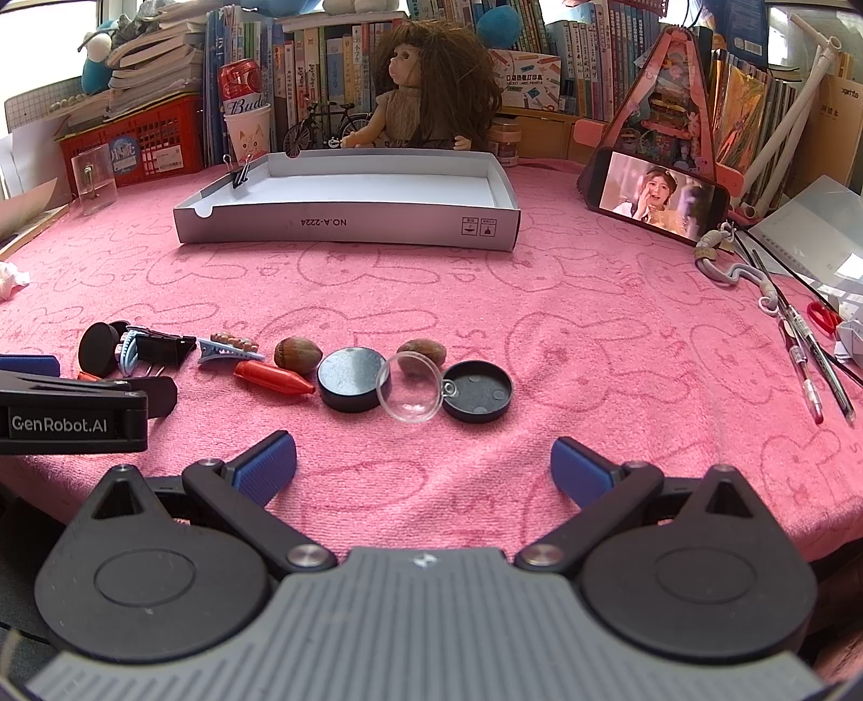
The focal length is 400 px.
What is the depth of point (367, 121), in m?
0.59
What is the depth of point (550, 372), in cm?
20.0
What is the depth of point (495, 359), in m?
0.21
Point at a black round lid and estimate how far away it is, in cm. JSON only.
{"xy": [478, 387], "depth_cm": 18.3}
